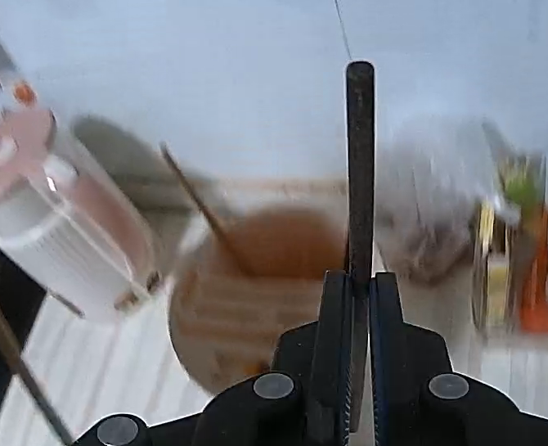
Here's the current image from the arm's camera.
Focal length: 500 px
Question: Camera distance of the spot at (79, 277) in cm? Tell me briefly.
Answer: The spot at (79, 277) sits 48 cm from the camera.

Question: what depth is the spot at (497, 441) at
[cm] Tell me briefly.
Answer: From where the picture was taken, the spot at (497, 441) is about 6 cm away.

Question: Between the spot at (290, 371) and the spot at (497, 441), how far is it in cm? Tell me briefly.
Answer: As the crow flies, the spot at (497, 441) to the spot at (290, 371) is 4 cm.

